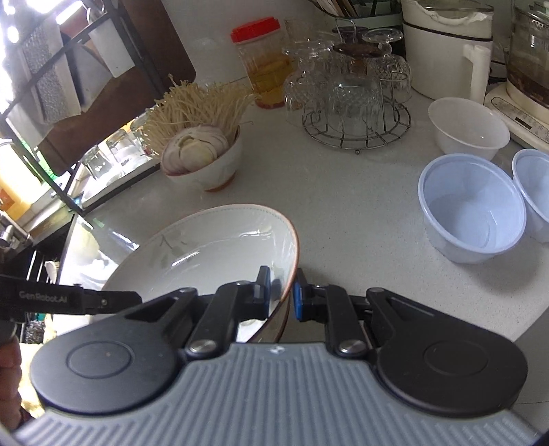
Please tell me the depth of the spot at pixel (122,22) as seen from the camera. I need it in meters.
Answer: 0.237
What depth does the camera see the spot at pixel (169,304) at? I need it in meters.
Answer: 0.079
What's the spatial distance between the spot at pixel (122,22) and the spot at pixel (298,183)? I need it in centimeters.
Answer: 35.7
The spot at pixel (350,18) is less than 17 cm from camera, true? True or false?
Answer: false
